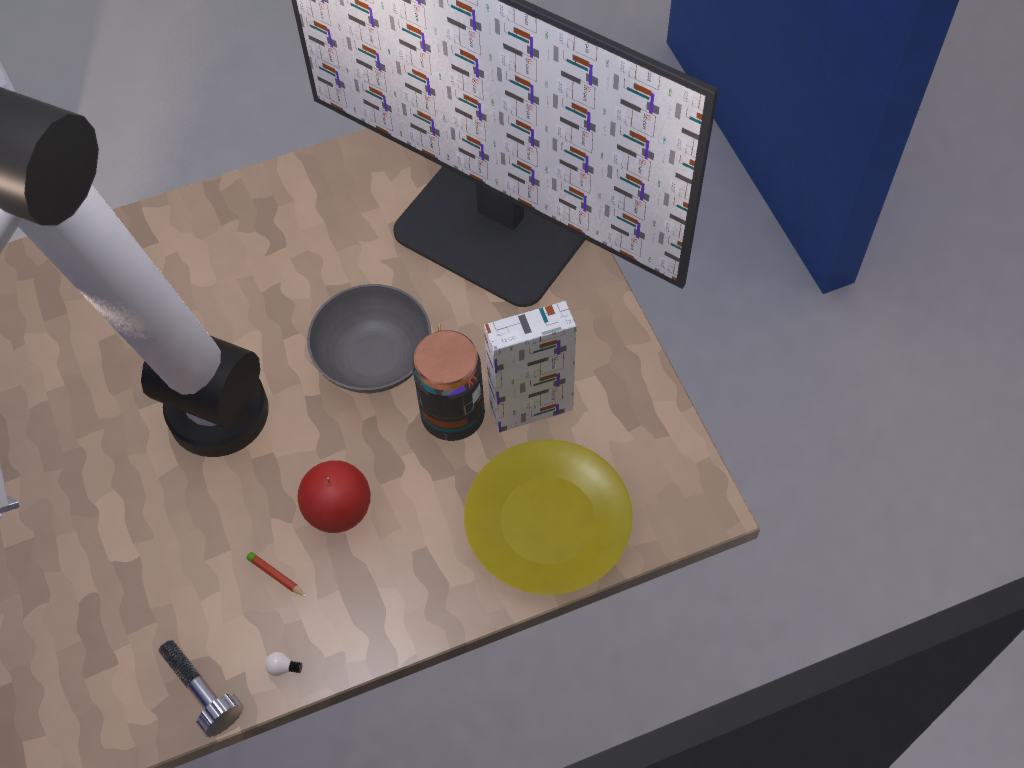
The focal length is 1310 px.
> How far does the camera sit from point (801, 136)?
Close to 2.51 m.
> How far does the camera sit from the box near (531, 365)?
Close to 1.43 m.
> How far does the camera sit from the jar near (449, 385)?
Close to 1.43 m.
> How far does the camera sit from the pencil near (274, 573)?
Close to 1.46 m.
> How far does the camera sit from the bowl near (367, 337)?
Close to 1.61 m.
